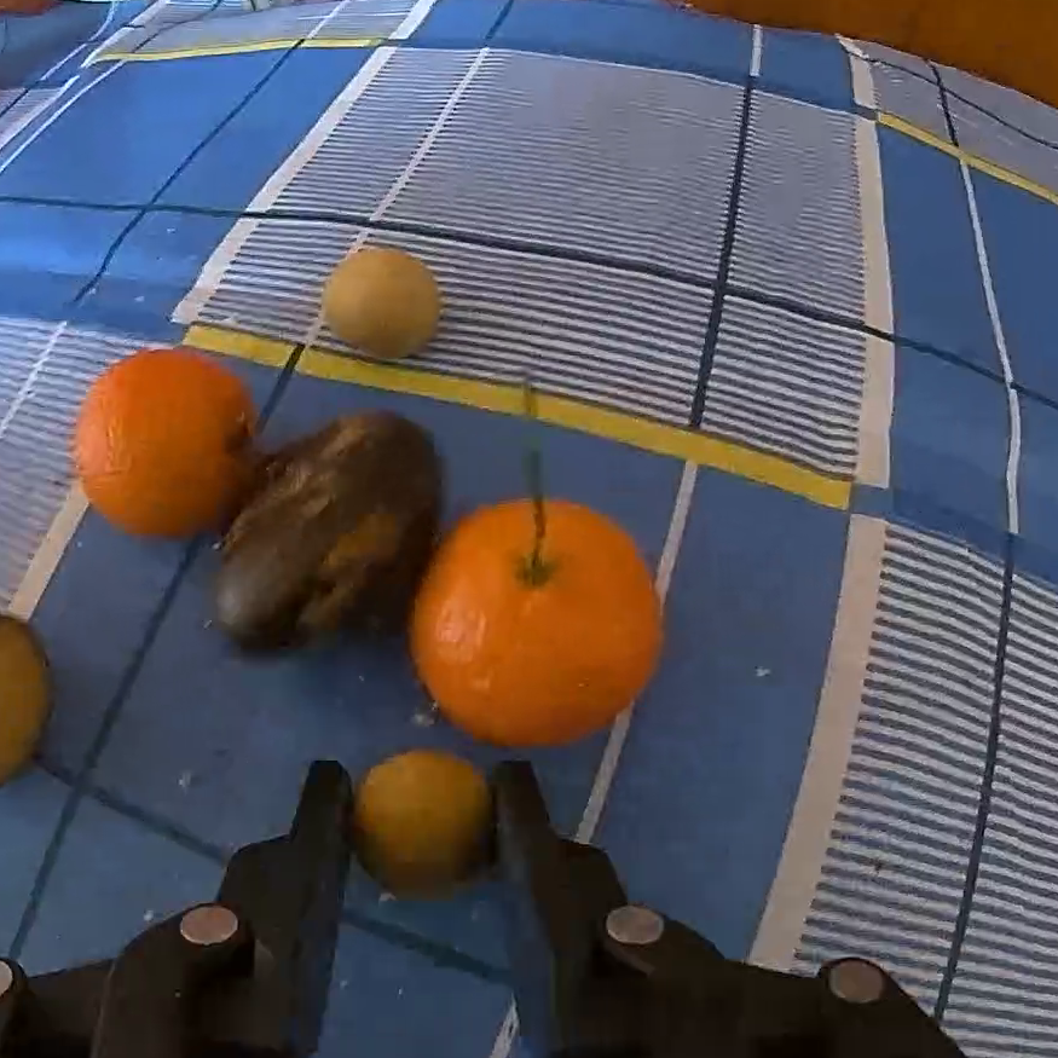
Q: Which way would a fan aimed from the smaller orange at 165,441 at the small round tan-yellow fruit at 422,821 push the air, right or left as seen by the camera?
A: right
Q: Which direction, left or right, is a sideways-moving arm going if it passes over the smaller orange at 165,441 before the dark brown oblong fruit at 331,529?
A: right
